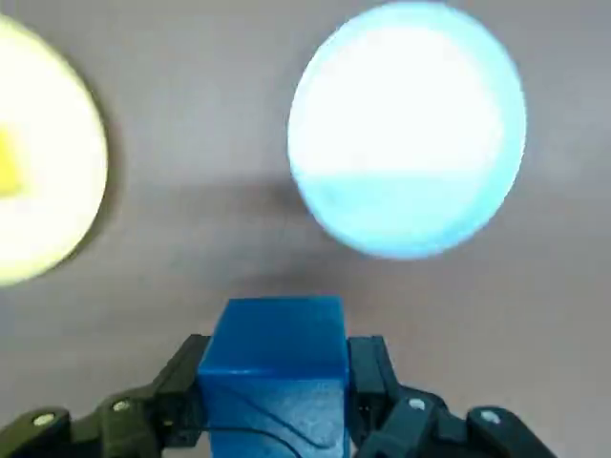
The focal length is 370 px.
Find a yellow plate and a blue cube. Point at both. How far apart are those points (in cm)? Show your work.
Yellow plate: at (53, 156), depth ≈ 26.4 cm
Blue cube: at (274, 367), depth ≈ 11.1 cm
Difference across the image ≈ 19.8 cm
Depth difference = 26.4 - 11.1 = 15.3 cm
Total distance = √(difference across the image² + depth difference²) = √(19.8² + 15.3²) = 25.0 cm
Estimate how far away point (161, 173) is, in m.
0.281
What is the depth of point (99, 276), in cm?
29.0
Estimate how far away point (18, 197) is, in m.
0.268
